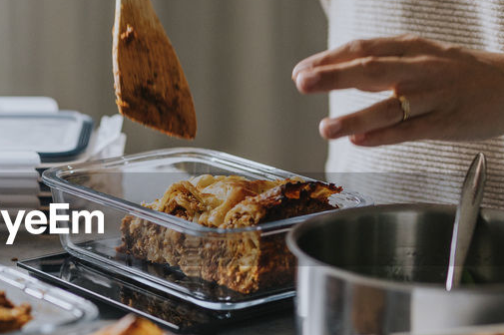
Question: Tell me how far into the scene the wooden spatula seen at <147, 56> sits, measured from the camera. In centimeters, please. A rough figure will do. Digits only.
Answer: 127

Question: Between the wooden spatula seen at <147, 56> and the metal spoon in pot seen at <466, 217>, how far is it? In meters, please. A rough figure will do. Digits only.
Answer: 0.29

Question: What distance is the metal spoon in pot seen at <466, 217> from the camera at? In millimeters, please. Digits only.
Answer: 1083

